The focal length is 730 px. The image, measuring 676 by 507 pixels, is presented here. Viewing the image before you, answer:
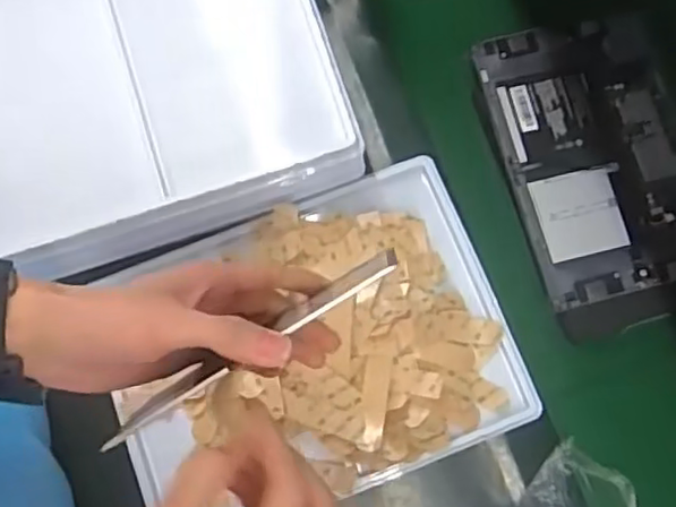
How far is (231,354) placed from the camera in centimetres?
35.4

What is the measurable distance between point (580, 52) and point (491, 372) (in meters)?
0.302

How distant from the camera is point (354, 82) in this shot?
67.3cm

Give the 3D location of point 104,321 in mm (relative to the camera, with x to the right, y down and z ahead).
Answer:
(-113, 33, 360)

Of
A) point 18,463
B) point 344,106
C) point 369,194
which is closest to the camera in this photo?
point 18,463

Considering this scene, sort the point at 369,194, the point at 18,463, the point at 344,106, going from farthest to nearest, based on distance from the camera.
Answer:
the point at 369,194 → the point at 344,106 → the point at 18,463

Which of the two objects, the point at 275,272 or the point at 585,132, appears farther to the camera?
the point at 585,132

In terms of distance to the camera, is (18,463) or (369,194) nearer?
(18,463)

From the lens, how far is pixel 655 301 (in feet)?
2.025

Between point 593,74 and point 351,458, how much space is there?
1.316 ft

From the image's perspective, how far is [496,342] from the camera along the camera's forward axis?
0.609 m

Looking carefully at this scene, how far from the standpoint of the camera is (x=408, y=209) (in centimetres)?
63.8

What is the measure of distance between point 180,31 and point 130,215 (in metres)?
0.170

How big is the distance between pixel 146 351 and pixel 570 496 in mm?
387

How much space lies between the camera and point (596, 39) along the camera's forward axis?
66.1 centimetres

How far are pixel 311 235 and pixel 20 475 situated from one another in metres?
0.280

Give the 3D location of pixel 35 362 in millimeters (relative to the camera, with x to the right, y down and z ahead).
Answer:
(-154, 56, 379)

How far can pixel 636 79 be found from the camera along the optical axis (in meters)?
0.656

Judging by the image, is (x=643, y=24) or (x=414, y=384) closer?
(x=414, y=384)

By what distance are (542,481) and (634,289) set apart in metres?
0.178

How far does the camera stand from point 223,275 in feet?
1.337

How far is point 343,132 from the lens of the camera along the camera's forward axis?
579mm

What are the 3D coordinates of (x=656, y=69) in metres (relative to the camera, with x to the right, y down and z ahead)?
(0.290, -0.167, 0.655)
